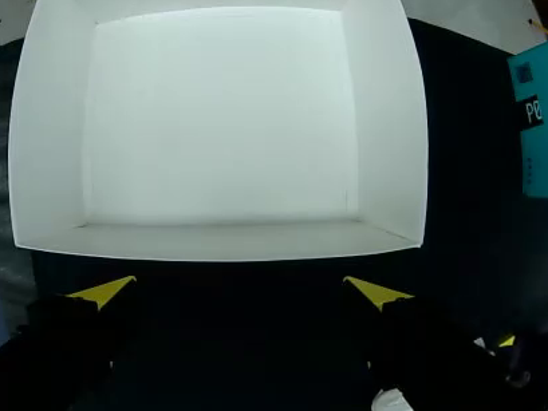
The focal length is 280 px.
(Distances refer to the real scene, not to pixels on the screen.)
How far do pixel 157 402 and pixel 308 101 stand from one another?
0.53 meters

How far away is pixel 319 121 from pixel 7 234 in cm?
51.9

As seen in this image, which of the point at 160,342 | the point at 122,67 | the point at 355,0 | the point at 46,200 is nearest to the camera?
the point at 46,200

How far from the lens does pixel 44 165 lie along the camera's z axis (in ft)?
0.75

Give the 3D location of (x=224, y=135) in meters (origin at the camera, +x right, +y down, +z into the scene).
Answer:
(-0.060, -0.085, 0.335)

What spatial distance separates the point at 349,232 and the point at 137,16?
0.40 metres

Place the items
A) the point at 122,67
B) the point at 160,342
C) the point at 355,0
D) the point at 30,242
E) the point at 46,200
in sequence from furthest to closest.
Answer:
the point at 160,342, the point at 122,67, the point at 355,0, the point at 46,200, the point at 30,242

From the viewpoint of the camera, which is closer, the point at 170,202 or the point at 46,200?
the point at 46,200

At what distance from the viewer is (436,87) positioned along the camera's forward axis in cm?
36.8

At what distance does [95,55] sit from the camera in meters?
0.30

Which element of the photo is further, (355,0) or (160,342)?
(160,342)

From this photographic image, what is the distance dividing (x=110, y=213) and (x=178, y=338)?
198 mm

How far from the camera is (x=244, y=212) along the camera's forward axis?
1.140 ft

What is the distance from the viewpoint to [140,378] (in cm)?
35.6

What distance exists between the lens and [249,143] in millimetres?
340

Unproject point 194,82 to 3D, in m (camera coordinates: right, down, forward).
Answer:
(-0.098, -0.155, 0.323)

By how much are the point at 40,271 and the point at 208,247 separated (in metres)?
0.32

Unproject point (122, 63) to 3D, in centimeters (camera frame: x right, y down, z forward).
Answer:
(-20.1, -18.9, 30.6)

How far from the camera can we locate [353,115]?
352mm

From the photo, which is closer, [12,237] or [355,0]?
[355,0]

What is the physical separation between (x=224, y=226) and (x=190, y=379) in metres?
0.26

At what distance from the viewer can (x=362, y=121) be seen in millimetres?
335

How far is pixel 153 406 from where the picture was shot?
1.194 ft
